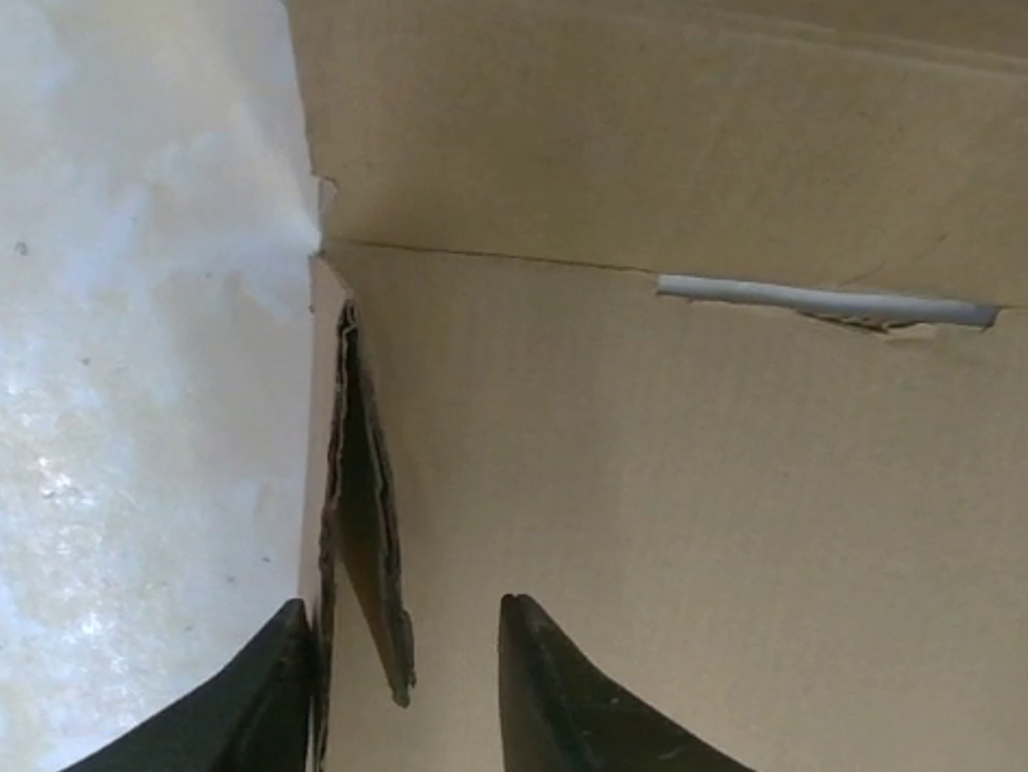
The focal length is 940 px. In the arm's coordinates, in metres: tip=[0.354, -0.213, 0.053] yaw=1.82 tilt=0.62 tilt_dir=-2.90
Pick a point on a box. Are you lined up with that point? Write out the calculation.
Box: pixel (911, 534)
Going straight down, the gripper lands at: (411, 553)
Gap right in the image ≈ 0.097 m
Gap up in the image ≈ 0.004 m
Image right, in the arm's axes = (cos(yaw), sin(yaw)) = (cos(1.82), sin(1.82)) = (-0.247, 0.969)
Image up, in the arm's axes = (-sin(yaw), cos(yaw)) = (-0.969, -0.247)
Move = gap right · image right + gap up · image up = 0.097 · (-0.247, 0.969) + 0.004 · (-0.969, -0.247) = (-0.028, 0.093) m
New position = tip + move = (0.354, -0.213) + (-0.028, 0.093) = (0.326, -0.120) m
Length of the move = √((-0.028)² + 0.093²) = 0.097 m
Lined up (within 0.02 m)? 0.097 ≥ 0.02, so no
